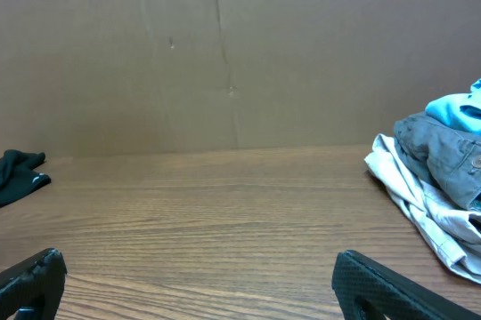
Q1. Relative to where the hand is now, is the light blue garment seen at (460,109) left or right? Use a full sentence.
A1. To center on the light blue garment seen at (460,109), the arm must translate right.

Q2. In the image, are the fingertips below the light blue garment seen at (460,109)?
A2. Yes.

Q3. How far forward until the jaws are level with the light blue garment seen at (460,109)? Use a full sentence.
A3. The axial distance from the jaws to the light blue garment seen at (460,109) is 10.8 inches.

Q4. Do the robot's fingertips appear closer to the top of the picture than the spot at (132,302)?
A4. Yes.

